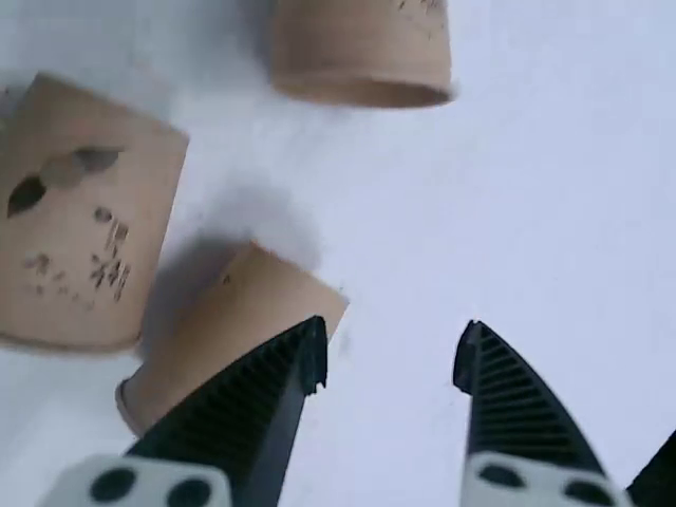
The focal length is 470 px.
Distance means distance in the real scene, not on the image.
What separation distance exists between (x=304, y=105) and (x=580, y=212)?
0.184 m

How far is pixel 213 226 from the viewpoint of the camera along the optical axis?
0.228 meters

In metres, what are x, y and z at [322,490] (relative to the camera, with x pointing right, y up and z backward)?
(-0.015, -0.144, -0.290)

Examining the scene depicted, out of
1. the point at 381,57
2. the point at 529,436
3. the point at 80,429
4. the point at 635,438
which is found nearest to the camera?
the point at 529,436

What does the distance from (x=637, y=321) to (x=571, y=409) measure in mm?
77

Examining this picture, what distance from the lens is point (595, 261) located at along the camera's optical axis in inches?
12.19

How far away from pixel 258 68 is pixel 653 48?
234 mm

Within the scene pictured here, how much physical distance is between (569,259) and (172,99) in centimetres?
24.7

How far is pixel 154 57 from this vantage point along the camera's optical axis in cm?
20.3

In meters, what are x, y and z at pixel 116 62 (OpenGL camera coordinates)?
(-0.096, 0.080, -0.199)

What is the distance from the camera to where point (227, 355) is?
19.1cm

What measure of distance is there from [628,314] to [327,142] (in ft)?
0.814

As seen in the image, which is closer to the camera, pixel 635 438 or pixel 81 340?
pixel 81 340

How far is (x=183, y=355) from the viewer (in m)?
0.194

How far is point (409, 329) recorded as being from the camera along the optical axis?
0.278 m

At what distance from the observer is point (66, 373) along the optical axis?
22.2 cm

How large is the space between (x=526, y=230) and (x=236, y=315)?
18.2 cm

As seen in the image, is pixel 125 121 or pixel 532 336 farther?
pixel 532 336

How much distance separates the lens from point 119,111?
15.8 centimetres

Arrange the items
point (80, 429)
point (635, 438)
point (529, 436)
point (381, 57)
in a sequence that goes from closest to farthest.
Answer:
point (529, 436) → point (381, 57) → point (80, 429) → point (635, 438)

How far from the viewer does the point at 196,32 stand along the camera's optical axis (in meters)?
0.205

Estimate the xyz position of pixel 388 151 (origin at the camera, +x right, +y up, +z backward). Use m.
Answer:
(0.021, 0.053, -0.246)

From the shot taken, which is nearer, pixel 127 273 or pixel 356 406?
pixel 127 273
